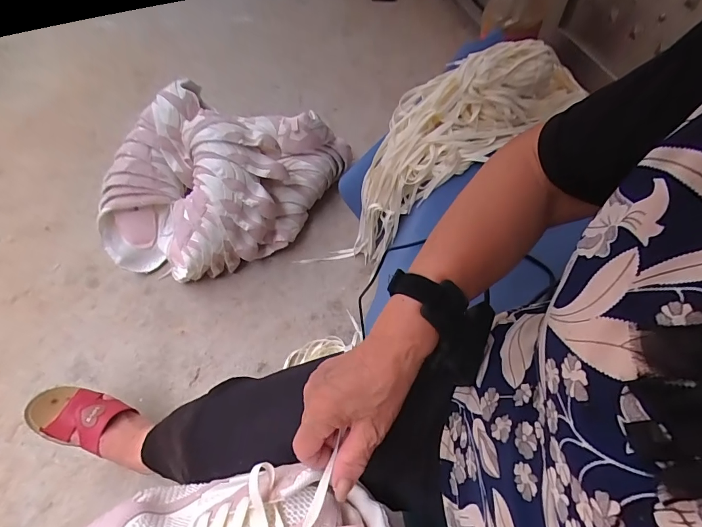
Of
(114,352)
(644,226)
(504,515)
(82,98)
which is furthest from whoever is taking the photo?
(82,98)

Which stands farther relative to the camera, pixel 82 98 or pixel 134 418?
pixel 82 98

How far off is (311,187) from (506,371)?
72.4 centimetres

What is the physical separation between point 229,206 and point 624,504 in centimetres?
75.3

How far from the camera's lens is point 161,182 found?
2.895 ft

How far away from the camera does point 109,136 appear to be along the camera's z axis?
119.9 centimetres

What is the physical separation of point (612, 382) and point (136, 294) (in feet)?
3.14

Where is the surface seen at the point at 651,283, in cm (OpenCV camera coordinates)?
(15.0, 1.0, 19.8)

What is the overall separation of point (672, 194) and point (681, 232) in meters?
0.02

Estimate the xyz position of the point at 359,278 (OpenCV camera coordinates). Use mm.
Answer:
(20, 36, 928)

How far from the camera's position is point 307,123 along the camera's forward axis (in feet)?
3.05

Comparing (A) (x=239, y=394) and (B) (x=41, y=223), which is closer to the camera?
(A) (x=239, y=394)

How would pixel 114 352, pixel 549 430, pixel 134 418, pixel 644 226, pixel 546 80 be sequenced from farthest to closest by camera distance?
1. pixel 114 352
2. pixel 134 418
3. pixel 546 80
4. pixel 549 430
5. pixel 644 226

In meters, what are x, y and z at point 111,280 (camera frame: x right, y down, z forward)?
(-0.573, 0.040, 0.947)

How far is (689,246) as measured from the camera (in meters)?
0.19

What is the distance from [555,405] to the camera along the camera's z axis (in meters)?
0.23

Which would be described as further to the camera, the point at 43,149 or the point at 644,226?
the point at 43,149

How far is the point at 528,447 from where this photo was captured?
265 millimetres

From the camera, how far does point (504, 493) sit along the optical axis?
10.27 inches

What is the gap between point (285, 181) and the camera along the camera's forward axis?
0.91 metres

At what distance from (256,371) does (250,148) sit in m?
0.46

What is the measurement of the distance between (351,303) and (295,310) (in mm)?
125

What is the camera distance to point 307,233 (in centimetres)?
99.4
